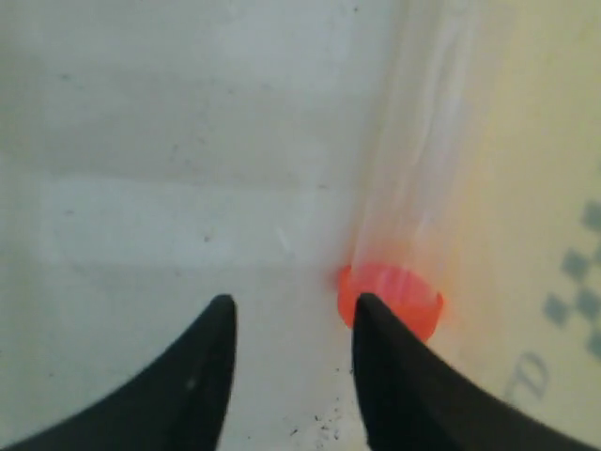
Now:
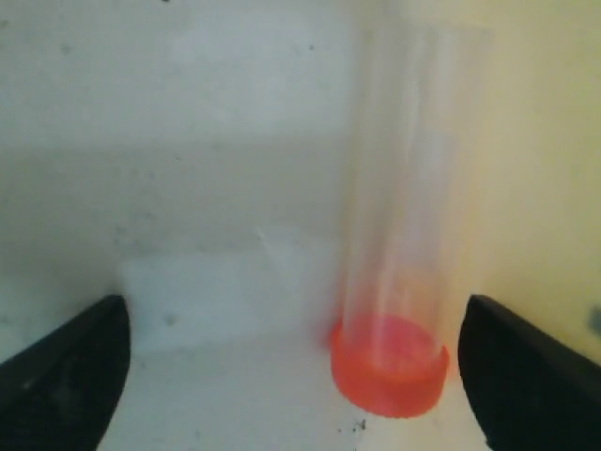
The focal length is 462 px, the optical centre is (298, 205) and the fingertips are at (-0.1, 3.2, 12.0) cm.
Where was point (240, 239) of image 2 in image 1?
[273, 177]
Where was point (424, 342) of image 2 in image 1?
[422, 286]
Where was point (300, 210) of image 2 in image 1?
[326, 158]
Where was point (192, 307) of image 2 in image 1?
[225, 230]
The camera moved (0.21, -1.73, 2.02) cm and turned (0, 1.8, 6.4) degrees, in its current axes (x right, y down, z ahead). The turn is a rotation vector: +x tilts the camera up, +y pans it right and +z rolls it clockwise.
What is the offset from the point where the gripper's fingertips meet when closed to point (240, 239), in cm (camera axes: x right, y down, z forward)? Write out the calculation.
Match in image 1: (273, 177)
Lens distortion: small
Corrected for the turn = (273, 177) rotated by (0, -1.8, -6.4) degrees = (255, 181)
Parallax in y = 181 - 239 = -58 px
Pixels from centre = 181 - 205 = -24 px
Depth = (focal length * move down - pixels from centre * move ahead) / parallax = (462 * (-1.73) - (-24) * 2.02) / (-58) = (-799.26 - (-48.48)) / (-58) = -750.78 / (-58) = 12.9 cm
Right of the camera = (x - centre x) * depth / focal length = (240 - 298) * 12.9 / 462 = -1.6 cm
Down from the camera = (y - centre y) * depth / focal length = (239 - 205) * 12.9 / 462 = 0.9 cm
From the fingertips = (right, down, depth) - fingertips = (-1.6, 0.9, 12.9) - (-0.1, 3.2, 12.0) = (-1.5, -2.3, 0.9) cm
Is that point where the fingertips would close? no
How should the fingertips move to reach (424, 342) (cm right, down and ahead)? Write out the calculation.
Match in image 1: (422, 286)
Lens distortion: small
Corrected for the turn = (422, 286) rotated by (0, -1.8, -6.4) degrees = (415, 272)
Parallax in y = 272 - 342 = -70 px
Pixels from centre = 272 - 205 = 67 px
Depth = (focal length * move down - pixels from centre * move ahead) / parallax = (462 * (-1.73) - 67 * 2.02) / (-70) = (-799.26 - 135.34) / (-70) = -934.6 / (-70) = 13.4 cm
Right of the camera = (x - centre x) * depth / focal length = (424 - 298) * 13.4 / 462 = 3.7 cm
Down from the camera = (y - centre y) * depth / focal length = (342 - 205) * 13.4 / 462 = 4.0 cm
From the fingertips = (right, down, depth) - fingertips = (3.7, 4.0, 13.4) - (-0.1, 3.2, 12.0) = (3.8, 0.8, 1.4) cm
Is that point where the fingertips would close? maybe
